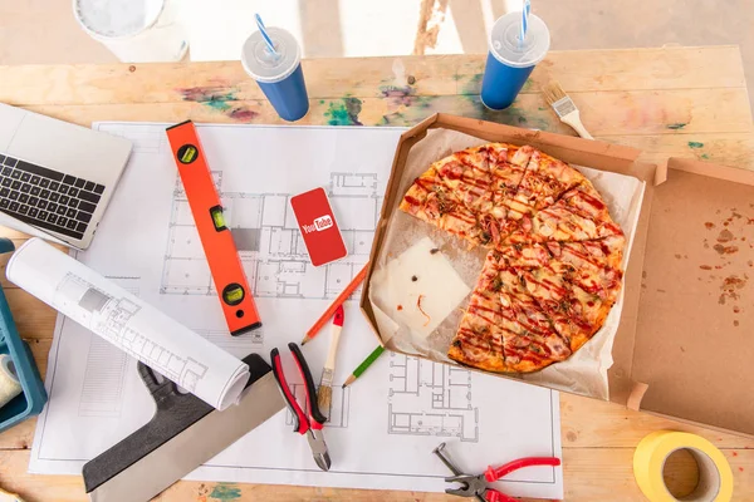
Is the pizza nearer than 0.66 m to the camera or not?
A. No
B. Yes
A. No
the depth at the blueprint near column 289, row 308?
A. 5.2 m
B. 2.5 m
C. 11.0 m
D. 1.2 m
D. 1.2 m
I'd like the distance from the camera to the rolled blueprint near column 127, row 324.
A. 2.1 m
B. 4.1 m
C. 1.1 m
C. 1.1 m
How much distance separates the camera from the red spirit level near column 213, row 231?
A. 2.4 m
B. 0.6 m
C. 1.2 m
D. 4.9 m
C. 1.2 m
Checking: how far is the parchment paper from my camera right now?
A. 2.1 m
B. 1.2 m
B. 1.2 m
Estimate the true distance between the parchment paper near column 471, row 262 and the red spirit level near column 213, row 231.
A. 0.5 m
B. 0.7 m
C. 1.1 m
A. 0.5 m
